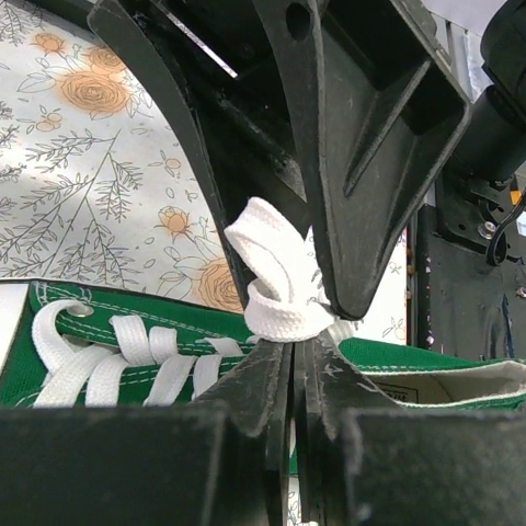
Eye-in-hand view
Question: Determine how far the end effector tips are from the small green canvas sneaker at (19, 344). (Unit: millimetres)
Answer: The straight-line distance between the gripper tips and the small green canvas sneaker at (19, 344) is 103 mm.

